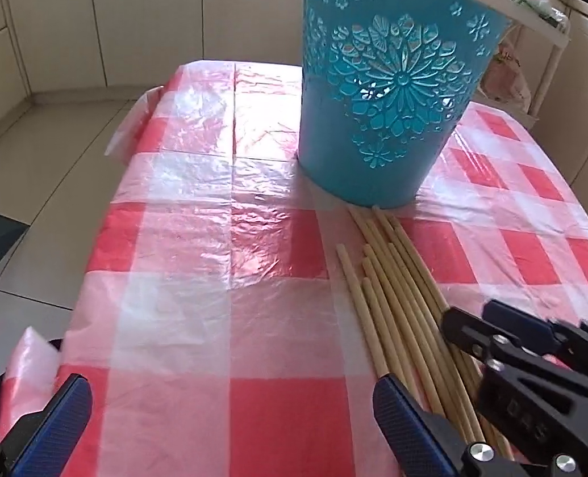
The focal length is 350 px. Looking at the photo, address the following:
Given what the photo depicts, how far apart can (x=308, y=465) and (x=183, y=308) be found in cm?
9.8

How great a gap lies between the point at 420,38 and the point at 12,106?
1448mm

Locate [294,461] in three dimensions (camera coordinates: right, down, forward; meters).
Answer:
(0.004, 0.094, 0.127)

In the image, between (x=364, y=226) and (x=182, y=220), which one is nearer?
(x=182, y=220)

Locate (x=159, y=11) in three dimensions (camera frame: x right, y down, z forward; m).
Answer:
(-0.375, -0.732, 0.869)

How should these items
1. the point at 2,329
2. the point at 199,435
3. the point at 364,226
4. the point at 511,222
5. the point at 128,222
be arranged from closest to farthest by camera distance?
the point at 199,435 < the point at 128,222 < the point at 364,226 < the point at 511,222 < the point at 2,329

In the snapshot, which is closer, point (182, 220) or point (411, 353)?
point (411, 353)

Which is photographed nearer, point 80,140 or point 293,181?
point 293,181

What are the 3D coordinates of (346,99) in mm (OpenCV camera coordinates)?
(33, -82, 195)

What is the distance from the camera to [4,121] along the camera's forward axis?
93.7cm

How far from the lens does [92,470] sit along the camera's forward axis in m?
0.103

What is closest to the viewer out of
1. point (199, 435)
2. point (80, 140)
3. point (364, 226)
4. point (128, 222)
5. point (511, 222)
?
point (199, 435)

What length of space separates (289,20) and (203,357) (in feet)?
3.399

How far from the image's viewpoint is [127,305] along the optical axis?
16.1cm

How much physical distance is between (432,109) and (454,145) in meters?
0.190

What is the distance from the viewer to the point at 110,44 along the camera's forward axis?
941 millimetres

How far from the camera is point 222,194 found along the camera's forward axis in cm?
23.1

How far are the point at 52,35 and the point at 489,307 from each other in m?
1.403

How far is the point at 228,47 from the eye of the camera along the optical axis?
980mm

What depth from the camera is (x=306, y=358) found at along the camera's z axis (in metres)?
0.163

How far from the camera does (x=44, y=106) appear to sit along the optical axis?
108.5cm

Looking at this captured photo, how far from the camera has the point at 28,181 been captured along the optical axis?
806mm

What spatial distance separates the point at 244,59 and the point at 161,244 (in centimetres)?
100.4
